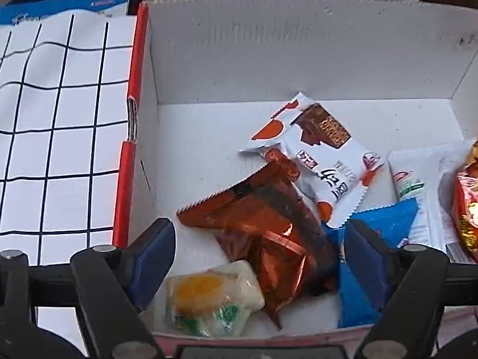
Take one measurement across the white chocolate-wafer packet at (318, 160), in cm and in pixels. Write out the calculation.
Actual size ≈ 9.3 cm
Opposite edges: (269, 119), (363, 197)
Apparent size = sqrt((363 - 269)^2 + (197 - 119)^2) = 122 px
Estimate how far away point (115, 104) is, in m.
0.345
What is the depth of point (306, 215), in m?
0.253
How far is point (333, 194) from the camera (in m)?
0.280
